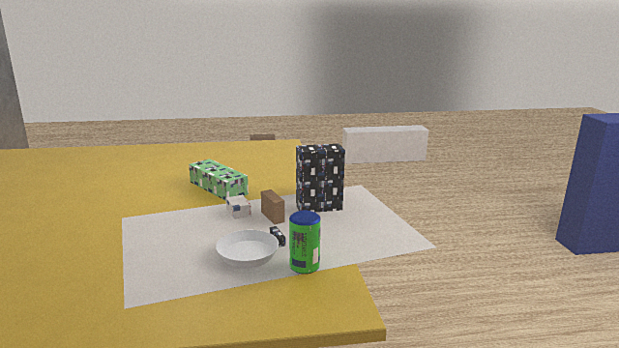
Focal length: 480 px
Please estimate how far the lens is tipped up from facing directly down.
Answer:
69 degrees.
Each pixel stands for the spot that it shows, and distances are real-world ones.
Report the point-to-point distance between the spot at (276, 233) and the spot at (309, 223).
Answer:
0.18 m.
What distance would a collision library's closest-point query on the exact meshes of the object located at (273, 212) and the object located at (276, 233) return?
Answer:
0.05 m.
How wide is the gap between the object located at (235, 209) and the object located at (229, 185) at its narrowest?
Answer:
0.05 m.
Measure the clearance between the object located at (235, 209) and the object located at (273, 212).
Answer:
0.03 m.
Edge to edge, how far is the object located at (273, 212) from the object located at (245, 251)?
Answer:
0.08 m.
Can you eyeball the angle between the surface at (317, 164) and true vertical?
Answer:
0 degrees.
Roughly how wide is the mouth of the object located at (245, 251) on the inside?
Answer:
0.14 m.
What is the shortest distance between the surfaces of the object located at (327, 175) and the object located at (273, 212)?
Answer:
0.06 m.
